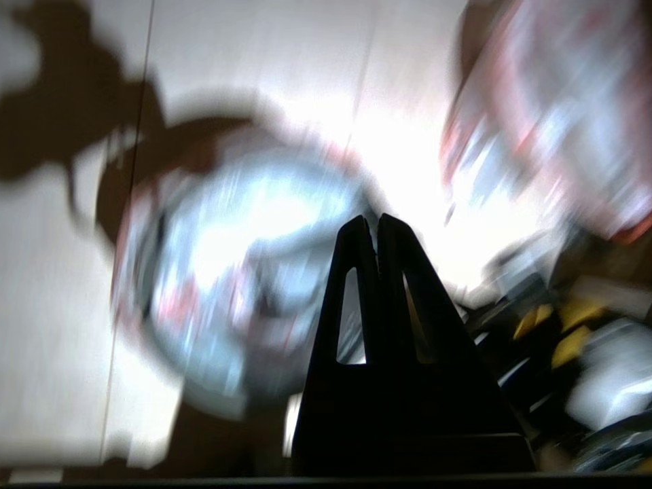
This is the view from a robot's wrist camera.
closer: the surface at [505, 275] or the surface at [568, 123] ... The surface at [568, 123].
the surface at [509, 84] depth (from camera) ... 63.2 cm.
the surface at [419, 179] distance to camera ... 75.8 cm.
